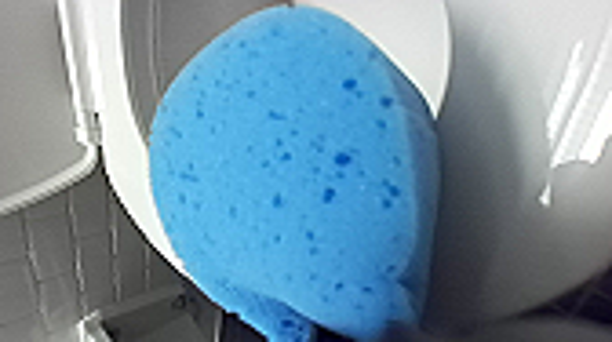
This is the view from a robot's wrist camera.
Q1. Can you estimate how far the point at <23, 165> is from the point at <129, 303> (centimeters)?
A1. 66.3 centimeters.

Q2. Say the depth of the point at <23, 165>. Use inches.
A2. 14.0 inches.

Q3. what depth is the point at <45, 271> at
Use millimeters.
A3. 689 millimeters.

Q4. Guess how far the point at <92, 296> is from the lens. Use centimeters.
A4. 80.0 centimeters.

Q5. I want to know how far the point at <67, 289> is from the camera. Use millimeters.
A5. 743 millimeters.

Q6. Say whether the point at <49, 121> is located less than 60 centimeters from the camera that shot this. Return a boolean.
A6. True

